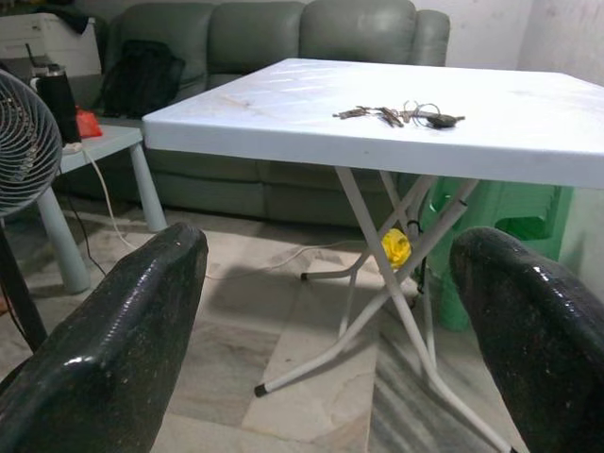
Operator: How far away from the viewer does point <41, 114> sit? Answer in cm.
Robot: 65.3 cm
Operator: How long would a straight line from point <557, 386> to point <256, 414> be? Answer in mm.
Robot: 971 mm
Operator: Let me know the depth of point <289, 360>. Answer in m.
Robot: 1.055 m
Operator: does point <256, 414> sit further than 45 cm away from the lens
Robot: Yep
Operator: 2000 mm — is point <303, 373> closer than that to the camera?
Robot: Yep
